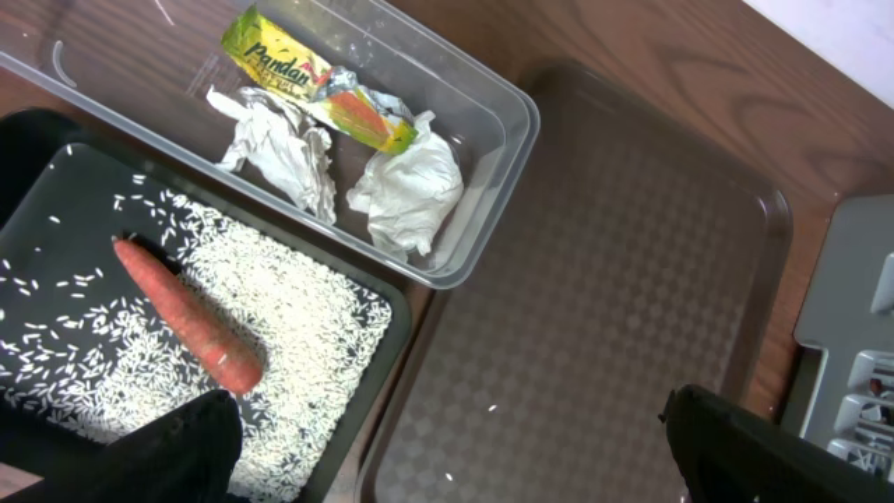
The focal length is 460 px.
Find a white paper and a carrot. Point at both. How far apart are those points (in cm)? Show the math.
White paper: at (281, 140), depth: about 29.7 cm
Carrot: at (221, 351), depth: about 29.2 cm
Difference across the image: about 14.3 cm
Depth difference = 29.7 - 29.2 = 0.5 cm
Distance = sqrt(difference across the image^2 + depth difference^2) = sqrt(14.3^2 + 0.5^2) = 14.3 cm
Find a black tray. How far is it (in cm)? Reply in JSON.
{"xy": [38, 134], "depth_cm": 27.5}
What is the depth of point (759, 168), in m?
0.447
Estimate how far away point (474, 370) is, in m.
0.359
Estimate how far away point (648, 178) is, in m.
0.412
